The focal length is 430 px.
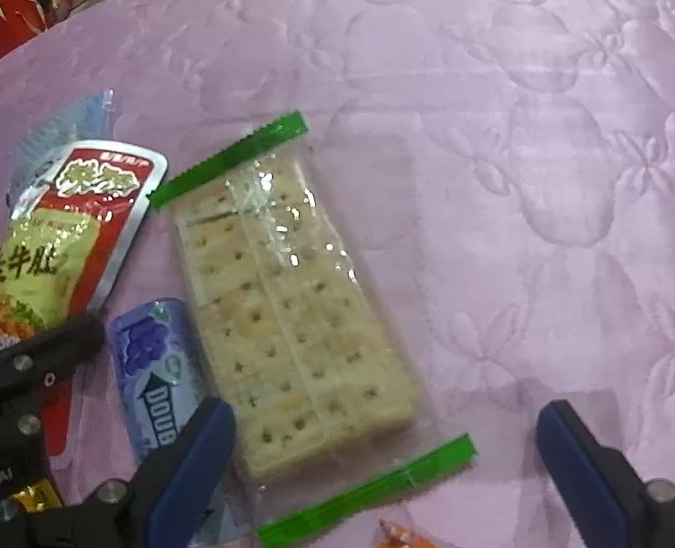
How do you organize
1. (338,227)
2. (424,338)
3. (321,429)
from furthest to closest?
1. (338,227)
2. (424,338)
3. (321,429)

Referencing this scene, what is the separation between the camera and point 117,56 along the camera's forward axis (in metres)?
0.235

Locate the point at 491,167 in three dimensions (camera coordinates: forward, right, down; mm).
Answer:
(146, 56, -40)

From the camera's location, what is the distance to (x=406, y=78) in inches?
6.71

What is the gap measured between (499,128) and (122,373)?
0.163m

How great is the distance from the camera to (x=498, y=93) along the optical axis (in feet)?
0.519

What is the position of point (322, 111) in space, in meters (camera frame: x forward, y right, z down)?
(0.172, -0.008, -0.069)

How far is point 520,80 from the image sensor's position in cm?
15.9

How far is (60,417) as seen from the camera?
0.451 ft

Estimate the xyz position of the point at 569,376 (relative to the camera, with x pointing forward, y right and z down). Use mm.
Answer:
(114, 71, 32)

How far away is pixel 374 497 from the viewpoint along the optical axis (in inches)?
4.32

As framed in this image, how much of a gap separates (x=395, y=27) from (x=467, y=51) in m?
0.040

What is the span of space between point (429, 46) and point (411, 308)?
0.417ft

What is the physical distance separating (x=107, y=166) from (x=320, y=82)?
102mm

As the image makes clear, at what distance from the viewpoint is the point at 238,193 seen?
0.147m

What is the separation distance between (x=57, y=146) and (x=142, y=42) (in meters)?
0.104

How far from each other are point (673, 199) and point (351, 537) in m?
0.168

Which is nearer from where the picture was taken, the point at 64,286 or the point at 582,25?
the point at 64,286

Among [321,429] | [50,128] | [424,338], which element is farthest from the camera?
[50,128]

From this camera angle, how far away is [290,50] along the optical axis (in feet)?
0.634

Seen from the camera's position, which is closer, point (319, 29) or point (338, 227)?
point (338, 227)

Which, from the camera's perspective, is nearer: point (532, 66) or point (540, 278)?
point (540, 278)

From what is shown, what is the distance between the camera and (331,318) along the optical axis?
123 mm
